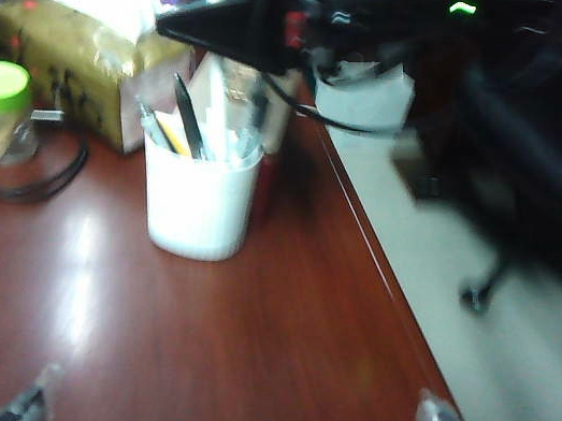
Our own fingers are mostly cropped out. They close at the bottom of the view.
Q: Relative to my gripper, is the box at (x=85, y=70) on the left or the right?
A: Left.
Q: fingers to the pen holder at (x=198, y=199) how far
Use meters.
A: 0.288 meters.
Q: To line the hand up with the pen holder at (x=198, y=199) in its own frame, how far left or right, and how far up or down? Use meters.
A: Left: 0.056 meters and down: 0.089 meters.
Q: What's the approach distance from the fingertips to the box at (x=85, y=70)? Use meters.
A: 0.390 meters.
